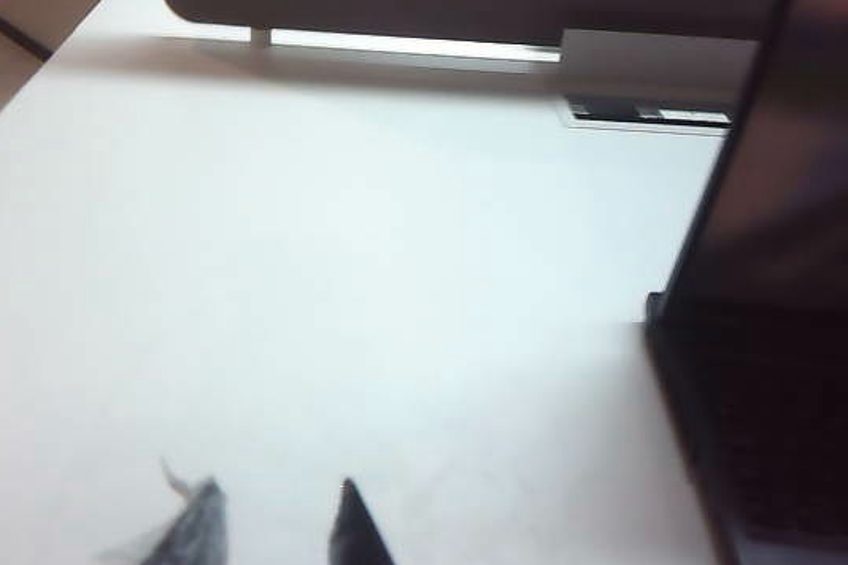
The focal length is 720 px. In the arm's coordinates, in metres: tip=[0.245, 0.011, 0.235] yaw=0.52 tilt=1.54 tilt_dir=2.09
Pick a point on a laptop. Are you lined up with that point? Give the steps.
Laptop: at (747, 324)
Spot straight below the gripper: below the picture
Gap right in the picture ~ 0.249 m
Gap up in the picture ~ 0.270 m
Picture right, in the arm's axes = (cos(yaw), sin(yaw)) = (cos(0.52), sin(0.52)) = (0.868, 0.497)
Picture up, in the arm's axes = (-sin(yaw), cos(yaw)) = (-0.497, 0.868)
Move = gap right * picture right + gap up * picture up = 0.249 * (0.868, 0.497) + 0.270 * (-0.497, 0.868) = (0.082, 0.358) m
Goal = tip + move = (0.245, 0.011) + (0.082, 0.358) = (0.327, 0.369) m
Distance to move = sqrt(0.082**2 + 0.358**2) = 0.367 m
Lined up (within 0.02 m)? 0.367 >= 0.02, so no
